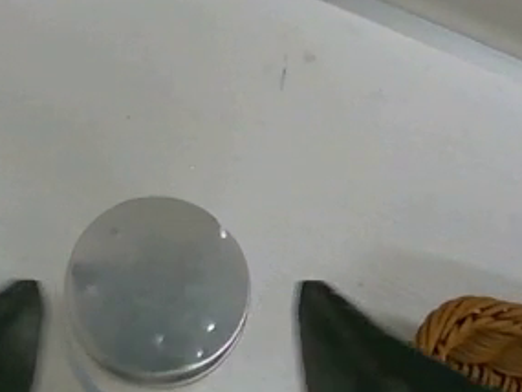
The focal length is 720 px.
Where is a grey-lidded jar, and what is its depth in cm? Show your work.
Pixel: (156, 277)
Endpoints: (88, 227), (208, 375)
Size in the image = sqrt((208 - 88)^2 + (375 - 227)^2) = 191 px
Actual size: about 5.8 cm
Distance = focal length * actual size / size in the image = 720 * 5.8 / 191 = 21.9 cm
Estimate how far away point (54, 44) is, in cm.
42.1
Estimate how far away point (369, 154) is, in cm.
42.0
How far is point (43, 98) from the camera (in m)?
0.407
